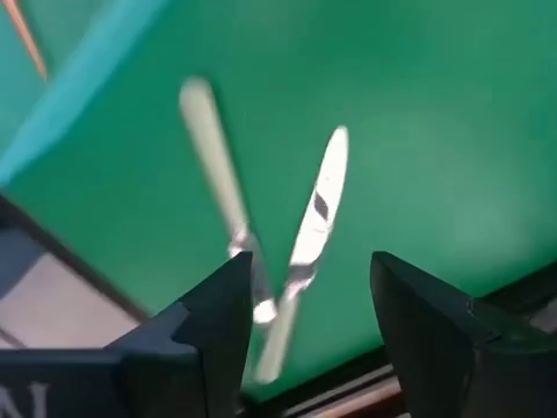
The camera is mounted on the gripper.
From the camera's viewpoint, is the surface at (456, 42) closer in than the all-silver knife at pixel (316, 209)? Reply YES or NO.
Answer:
YES.
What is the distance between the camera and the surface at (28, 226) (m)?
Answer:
0.295
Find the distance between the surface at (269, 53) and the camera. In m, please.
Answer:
0.204
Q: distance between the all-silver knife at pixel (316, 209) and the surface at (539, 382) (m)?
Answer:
0.197
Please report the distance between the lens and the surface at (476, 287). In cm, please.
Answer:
25.2
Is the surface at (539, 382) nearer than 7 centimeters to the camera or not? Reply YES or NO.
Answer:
YES.
